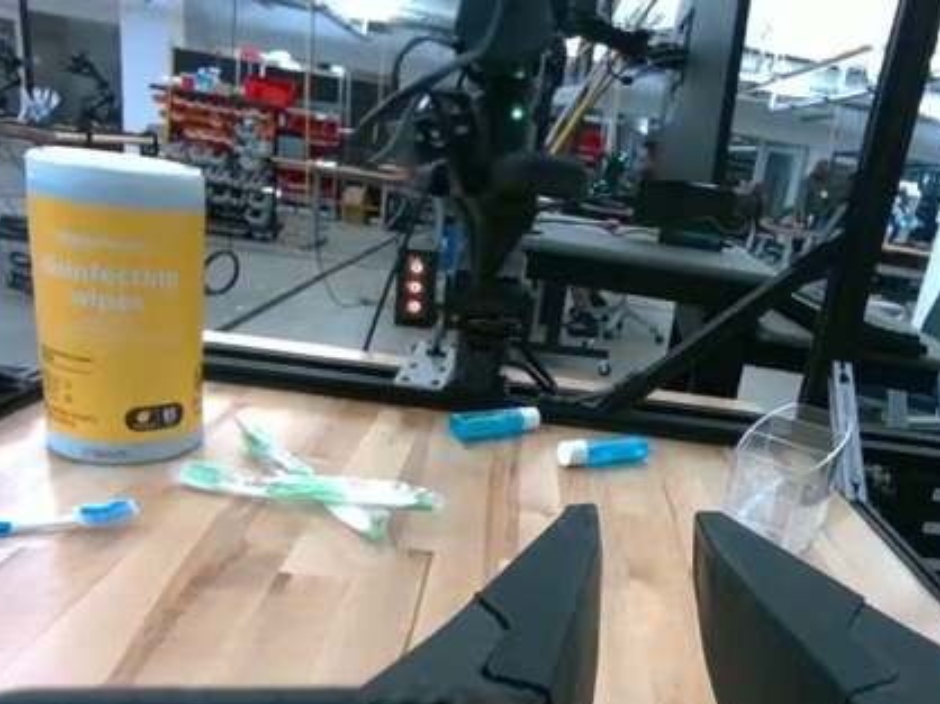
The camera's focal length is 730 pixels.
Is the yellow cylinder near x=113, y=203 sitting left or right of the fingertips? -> Confirmed: left.
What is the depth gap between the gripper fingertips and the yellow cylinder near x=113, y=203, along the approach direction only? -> 33.8 cm along the approach axis.
